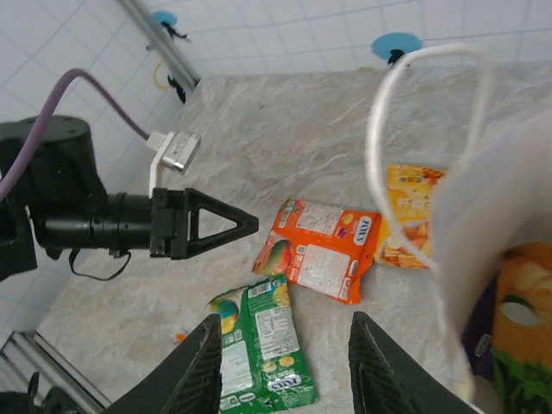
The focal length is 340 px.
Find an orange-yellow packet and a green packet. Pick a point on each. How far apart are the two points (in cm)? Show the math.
Orange-yellow packet: pixel (321, 245), depth ≈ 47.1 cm
Green packet: pixel (267, 379), depth ≈ 41.6 cm
Offset across the image ≈ 17.6 cm
Depth offset = 47.1 − 41.6 = 5.5 cm
Distance = √(offset across the image² + depth offset²) = √(17.6² + 5.5²) = 18.4 cm
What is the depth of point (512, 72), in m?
0.511
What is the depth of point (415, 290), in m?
0.417
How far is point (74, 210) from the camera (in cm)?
30.9
